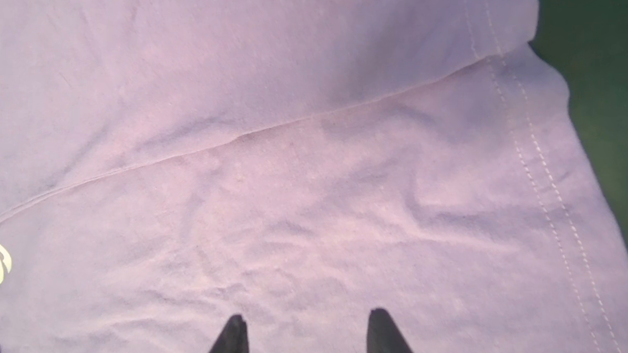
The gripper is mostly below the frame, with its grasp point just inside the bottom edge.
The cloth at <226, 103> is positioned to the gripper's left.
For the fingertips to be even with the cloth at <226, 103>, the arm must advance 9.7 cm.
